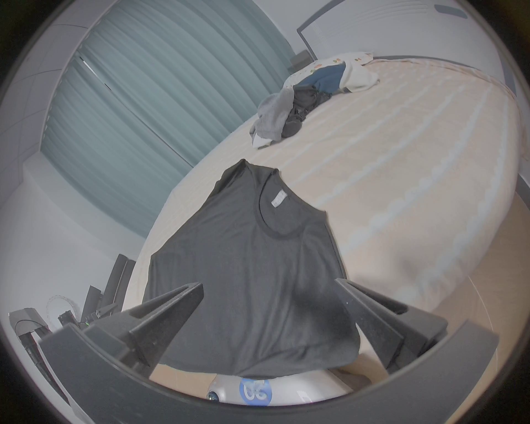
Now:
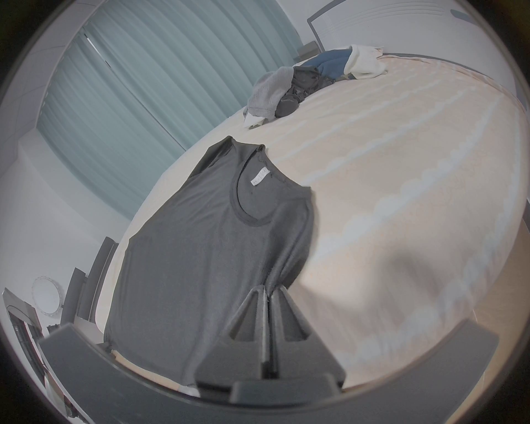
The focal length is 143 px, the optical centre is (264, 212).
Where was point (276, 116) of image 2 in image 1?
[282, 137]
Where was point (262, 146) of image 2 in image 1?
[276, 169]
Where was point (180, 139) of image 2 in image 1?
[185, 155]
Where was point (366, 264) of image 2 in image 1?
[364, 262]
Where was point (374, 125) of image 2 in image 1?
[369, 148]
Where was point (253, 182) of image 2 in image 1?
[274, 204]
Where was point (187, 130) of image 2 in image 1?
[191, 147]
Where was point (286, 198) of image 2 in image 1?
[305, 218]
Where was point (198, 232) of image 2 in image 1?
[231, 248]
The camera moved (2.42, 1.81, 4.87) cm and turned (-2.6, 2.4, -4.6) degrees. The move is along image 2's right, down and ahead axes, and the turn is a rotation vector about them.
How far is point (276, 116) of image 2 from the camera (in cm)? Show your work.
Match in image 1: (282, 137)
Lens distortion: too large to triangulate
Depth by eye ~ 34.2 cm
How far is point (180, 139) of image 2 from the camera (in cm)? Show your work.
Match in image 1: (185, 155)
Lens distortion: too large to triangulate
Depth by eye ~ 133.0 cm
